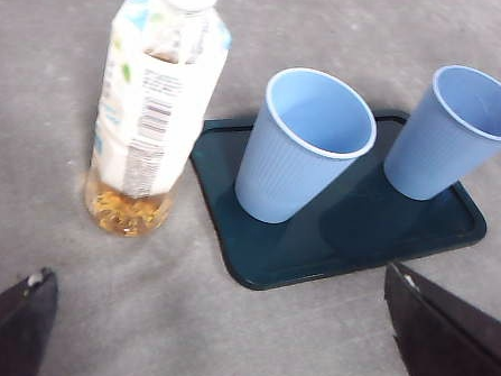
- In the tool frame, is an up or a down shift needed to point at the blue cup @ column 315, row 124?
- down
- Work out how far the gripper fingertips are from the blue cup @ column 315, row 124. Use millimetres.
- around 295 millimetres
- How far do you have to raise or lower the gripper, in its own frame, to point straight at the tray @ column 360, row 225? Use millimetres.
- 138 millimetres down
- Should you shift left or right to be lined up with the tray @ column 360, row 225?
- right
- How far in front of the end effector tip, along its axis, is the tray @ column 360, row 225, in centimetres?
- around 28.8 centimetres
